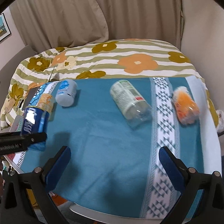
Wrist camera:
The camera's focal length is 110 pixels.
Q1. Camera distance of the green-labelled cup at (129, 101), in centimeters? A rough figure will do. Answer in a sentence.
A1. The estimated depth of the green-labelled cup at (129, 101) from the camera is 22 cm.

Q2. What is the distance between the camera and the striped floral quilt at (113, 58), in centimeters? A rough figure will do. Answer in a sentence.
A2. The distance from the camera to the striped floral quilt at (113, 58) is 78 cm.

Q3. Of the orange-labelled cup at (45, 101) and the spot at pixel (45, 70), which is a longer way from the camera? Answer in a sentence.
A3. Of the orange-labelled cup at (45, 101) and the spot at pixel (45, 70), the one farther from the camera is the spot at pixel (45, 70).

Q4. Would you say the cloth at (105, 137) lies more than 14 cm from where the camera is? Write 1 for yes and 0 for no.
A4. 1

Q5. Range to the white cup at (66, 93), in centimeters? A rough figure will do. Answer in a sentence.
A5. The estimated depth of the white cup at (66, 93) from the camera is 29 cm.

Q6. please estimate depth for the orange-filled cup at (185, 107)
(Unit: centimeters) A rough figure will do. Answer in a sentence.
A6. In this image, the depth of the orange-filled cup at (185, 107) is roughly 20 cm.

